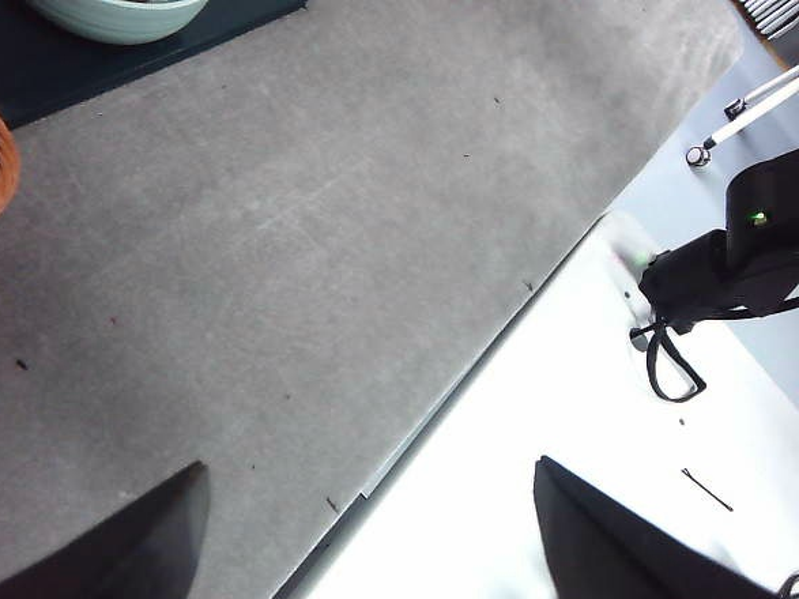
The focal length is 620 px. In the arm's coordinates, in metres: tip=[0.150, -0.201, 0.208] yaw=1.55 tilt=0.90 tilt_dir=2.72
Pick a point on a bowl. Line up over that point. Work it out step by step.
Bowl: pixel (108, 21)
Where the gripper would land: (190, 562)
Offset right in the image: about -0.079 m
Offset up in the image: about 0.233 m
Image right, in the arm's axes = (cos(yaw), sin(yaw)) = (cos(1.55), sin(1.55)) = (0.021, 1.000)
Image up, in the arm's axes = (-sin(yaw), cos(yaw)) = (-1.000, 0.021)
Move = offset right * image right + offset up * image up = -0.079 * (0.021, 1.000) + 0.233 * (-1.000, 0.021) = (-0.235, -0.074) m
Goal = tip + move = (0.150, -0.201) + (-0.235, -0.074) = (-0.085, -0.275) m
Length of the move = sqrt((-0.235)^2 + (-0.074)^2) = 0.246 m
Lined up before moving (within 0.02 m)? 0.246 >= 0.02, so no
